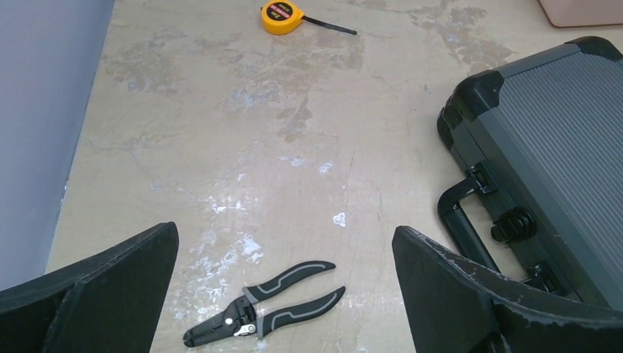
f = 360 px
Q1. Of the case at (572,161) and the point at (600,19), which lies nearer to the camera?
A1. The case at (572,161)

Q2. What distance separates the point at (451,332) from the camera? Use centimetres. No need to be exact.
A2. 9 centimetres

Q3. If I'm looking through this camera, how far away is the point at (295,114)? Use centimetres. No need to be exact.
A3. 50 centimetres

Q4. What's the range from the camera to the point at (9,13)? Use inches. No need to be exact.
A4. 15 inches

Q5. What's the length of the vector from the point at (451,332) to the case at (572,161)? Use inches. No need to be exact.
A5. 14 inches

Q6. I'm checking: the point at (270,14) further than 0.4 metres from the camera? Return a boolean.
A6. True

